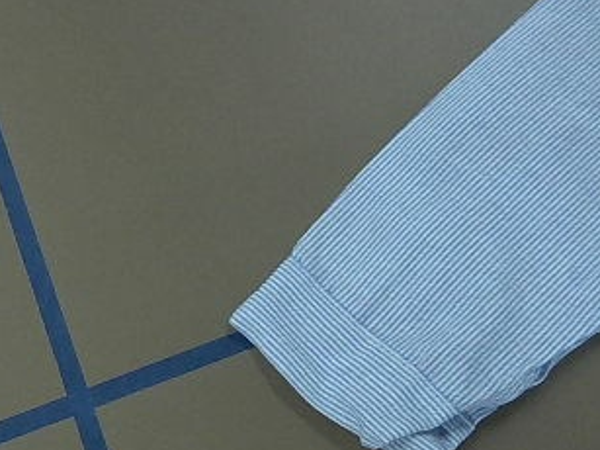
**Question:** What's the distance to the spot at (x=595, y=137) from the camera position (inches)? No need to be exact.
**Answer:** 18 inches.

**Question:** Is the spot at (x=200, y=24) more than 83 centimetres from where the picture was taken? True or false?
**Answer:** False.

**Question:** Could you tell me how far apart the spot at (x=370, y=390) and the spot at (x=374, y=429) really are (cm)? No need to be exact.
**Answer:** 2 centimetres.

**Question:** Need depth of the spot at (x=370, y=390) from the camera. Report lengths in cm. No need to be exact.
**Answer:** 41 centimetres.

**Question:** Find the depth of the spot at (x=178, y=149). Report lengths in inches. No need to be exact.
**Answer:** 18 inches.

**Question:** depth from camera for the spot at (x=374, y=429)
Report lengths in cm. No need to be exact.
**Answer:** 40 centimetres.

